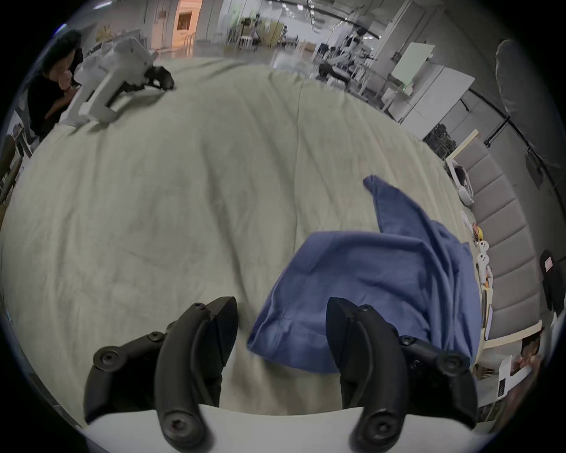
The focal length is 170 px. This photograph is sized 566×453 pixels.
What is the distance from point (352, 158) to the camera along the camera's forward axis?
0.25 metres

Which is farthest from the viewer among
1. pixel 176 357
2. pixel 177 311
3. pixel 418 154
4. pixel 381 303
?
pixel 418 154

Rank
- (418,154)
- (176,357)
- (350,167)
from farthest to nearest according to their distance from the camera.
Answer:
(418,154), (350,167), (176,357)

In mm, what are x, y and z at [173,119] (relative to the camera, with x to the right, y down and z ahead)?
(-164, -161, 181)

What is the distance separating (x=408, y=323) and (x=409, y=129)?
332.4 centimetres

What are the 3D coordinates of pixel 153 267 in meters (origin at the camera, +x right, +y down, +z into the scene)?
(-0.102, 0.032, 0.104)

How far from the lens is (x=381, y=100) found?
10.237 feet

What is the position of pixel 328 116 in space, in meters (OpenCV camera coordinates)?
(0.103, -0.248, 0.313)

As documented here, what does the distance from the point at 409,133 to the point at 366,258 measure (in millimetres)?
847

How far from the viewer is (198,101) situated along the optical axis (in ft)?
0.72

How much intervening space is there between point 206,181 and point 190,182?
16 mm

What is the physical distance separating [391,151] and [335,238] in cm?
36.5

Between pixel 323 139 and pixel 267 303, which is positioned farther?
pixel 323 139

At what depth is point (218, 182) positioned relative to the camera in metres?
0.15

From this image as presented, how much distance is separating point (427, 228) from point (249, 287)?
29.4 centimetres

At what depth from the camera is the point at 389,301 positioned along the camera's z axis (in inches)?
6.04

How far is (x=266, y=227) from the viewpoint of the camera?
15.0 cm

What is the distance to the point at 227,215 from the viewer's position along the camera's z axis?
14.4cm

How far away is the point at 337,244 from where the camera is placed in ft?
0.52

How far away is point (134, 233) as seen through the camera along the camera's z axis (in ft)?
0.36

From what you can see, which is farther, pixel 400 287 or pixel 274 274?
pixel 400 287

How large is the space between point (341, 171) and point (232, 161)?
14.9cm
